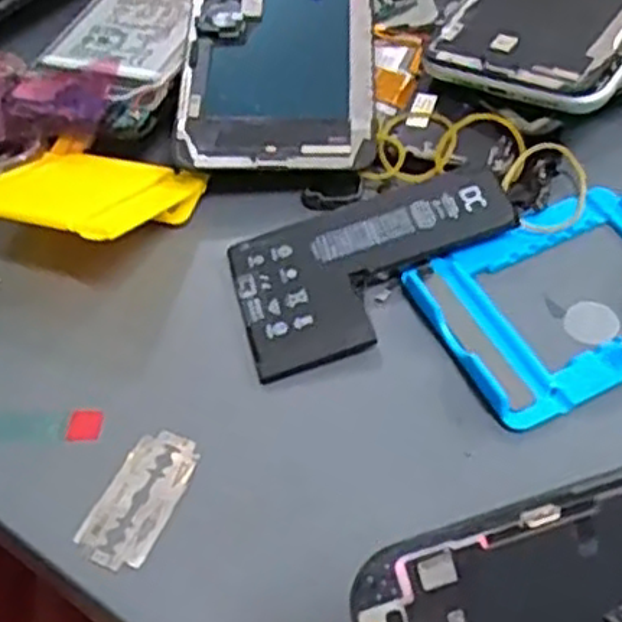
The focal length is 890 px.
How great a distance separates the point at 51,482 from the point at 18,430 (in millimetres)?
26

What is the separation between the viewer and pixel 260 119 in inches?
12.96

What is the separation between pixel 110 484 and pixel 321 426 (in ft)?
0.208

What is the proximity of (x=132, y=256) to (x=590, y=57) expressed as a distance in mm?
178

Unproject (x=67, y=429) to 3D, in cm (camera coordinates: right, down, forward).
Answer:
(-7.4, 3.6, 27.5)

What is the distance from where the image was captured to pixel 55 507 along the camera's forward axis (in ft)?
0.838

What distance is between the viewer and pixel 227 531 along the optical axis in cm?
24.8

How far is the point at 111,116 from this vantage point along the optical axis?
33.8 centimetres

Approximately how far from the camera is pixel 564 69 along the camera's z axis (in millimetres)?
309

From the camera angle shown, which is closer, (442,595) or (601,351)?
(442,595)

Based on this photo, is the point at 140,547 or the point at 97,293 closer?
the point at 140,547

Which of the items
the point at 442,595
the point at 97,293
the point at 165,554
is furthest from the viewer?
the point at 97,293

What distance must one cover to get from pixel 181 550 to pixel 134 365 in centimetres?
6.8

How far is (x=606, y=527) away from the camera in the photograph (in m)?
0.156

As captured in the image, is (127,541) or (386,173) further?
(386,173)

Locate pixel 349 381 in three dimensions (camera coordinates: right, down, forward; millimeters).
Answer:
(12, 22, 272)

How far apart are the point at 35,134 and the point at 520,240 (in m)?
0.193

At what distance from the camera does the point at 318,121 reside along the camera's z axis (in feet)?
1.073

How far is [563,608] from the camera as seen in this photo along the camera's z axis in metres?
0.157

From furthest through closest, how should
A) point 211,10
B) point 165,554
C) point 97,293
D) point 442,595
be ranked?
1. point 211,10
2. point 97,293
3. point 165,554
4. point 442,595

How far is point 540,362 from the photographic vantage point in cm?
26.4

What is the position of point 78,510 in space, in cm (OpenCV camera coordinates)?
(-6.6, 5.6, 25.7)

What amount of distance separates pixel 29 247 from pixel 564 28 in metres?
0.213
